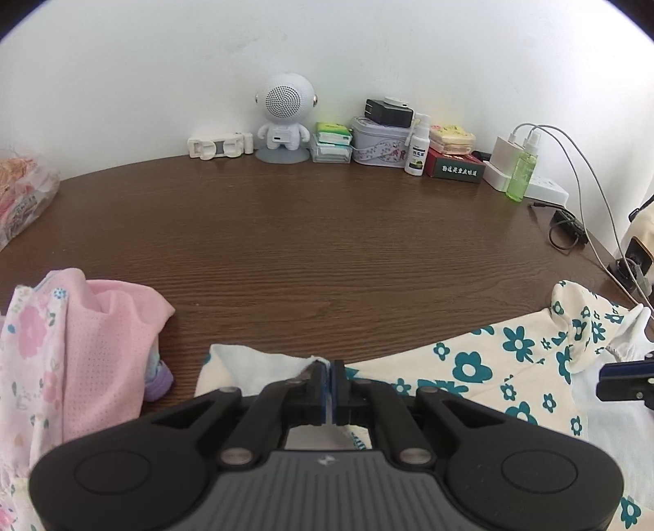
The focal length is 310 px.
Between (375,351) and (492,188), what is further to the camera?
(492,188)

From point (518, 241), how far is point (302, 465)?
38.1 cm

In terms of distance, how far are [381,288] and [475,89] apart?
1.520 ft

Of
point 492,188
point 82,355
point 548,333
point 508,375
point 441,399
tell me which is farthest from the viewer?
point 492,188

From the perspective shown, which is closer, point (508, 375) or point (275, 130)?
point (508, 375)

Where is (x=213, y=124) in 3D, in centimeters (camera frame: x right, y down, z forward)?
(-18.1, -27.1, 40.2)

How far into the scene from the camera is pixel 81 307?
12.9 cm

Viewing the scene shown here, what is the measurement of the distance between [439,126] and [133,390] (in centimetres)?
56.8

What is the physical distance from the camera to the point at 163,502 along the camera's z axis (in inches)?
1.57

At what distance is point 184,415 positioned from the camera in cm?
7.8

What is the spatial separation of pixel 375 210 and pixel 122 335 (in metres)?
0.276

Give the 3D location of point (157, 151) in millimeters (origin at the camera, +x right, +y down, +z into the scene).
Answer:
(-284, -242, 408)

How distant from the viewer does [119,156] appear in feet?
1.289

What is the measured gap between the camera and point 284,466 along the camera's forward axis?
55 mm

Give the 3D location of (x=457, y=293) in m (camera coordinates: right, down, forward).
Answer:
(0.111, -0.002, 0.243)

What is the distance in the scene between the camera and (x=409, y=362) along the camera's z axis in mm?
184

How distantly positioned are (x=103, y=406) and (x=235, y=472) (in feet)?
0.381

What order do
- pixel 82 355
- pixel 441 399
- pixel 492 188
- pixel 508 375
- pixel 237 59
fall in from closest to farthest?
pixel 441 399, pixel 82 355, pixel 508 375, pixel 237 59, pixel 492 188

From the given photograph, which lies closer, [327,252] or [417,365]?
[417,365]

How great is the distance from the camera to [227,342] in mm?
189

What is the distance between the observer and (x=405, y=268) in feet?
0.851

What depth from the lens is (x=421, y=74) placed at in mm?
388

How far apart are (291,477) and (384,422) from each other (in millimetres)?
31
